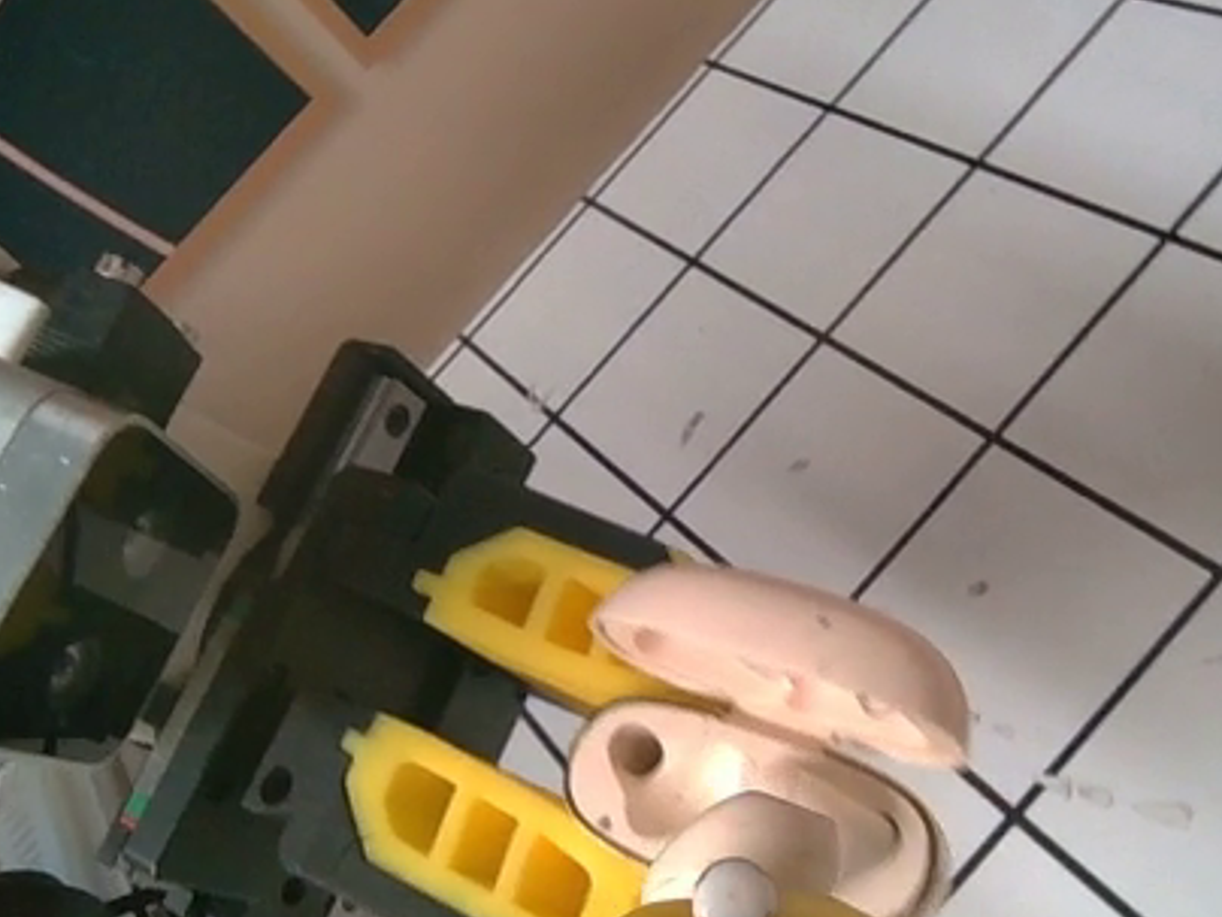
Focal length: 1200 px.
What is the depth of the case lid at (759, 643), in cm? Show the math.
True size ≈ 4.9 cm
Endpoints: (618, 593), (968, 718)
Size in the image = √((968 - 618)² + (718 - 593)²) = 372 px
Depth = focal length × true size / size in the image = 1200 × 4.9 / 372 = 15.8 cm
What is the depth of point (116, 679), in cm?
15.4
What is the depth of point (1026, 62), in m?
0.524
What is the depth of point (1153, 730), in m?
0.361
